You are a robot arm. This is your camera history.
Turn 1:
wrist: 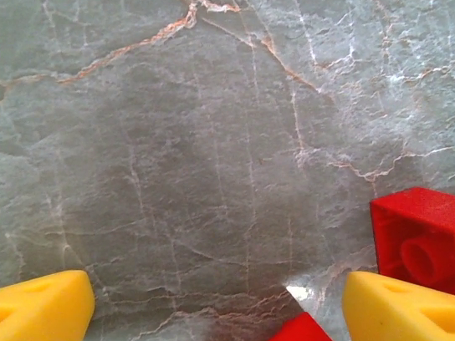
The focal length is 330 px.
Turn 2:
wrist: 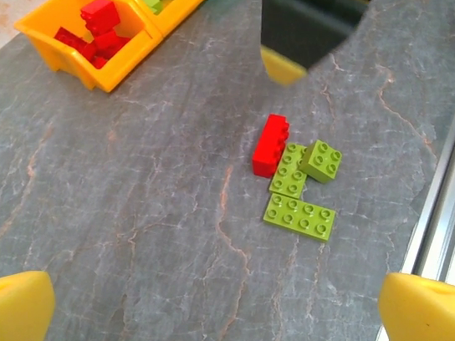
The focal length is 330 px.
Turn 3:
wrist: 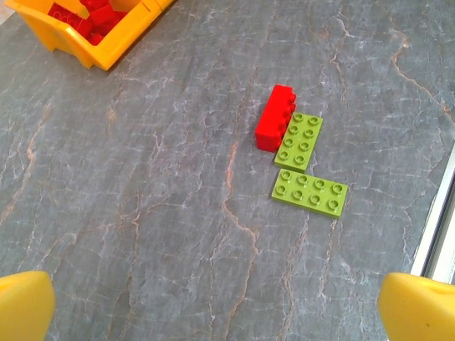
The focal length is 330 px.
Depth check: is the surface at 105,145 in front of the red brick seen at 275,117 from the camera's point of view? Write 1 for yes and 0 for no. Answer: 0
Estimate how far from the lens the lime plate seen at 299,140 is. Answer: about 0.336 m
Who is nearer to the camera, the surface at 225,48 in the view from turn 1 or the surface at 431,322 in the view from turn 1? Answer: the surface at 431,322 in the view from turn 1
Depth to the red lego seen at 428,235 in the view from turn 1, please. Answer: about 0.092 m
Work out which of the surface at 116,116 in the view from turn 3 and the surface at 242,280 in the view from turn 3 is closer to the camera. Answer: the surface at 242,280 in the view from turn 3
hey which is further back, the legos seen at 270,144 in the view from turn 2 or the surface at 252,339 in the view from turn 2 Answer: the legos seen at 270,144 in the view from turn 2
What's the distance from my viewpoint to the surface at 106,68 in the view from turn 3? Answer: about 0.420 m
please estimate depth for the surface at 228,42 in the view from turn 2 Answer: about 0.491 m
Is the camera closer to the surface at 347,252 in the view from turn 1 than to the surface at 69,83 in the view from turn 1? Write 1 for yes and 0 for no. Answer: 0
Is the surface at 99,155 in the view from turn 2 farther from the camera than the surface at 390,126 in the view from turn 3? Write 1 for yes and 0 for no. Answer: 1
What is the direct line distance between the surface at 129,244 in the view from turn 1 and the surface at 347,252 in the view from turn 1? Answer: about 0.071 m
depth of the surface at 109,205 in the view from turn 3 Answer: about 0.348 m
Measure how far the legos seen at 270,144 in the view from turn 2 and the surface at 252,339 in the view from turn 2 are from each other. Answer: about 0.187 m
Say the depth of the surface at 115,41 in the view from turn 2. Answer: about 0.478 m
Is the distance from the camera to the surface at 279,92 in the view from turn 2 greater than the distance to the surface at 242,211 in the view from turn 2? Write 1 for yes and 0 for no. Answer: 1
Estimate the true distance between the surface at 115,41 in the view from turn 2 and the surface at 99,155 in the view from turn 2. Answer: about 0.185 m
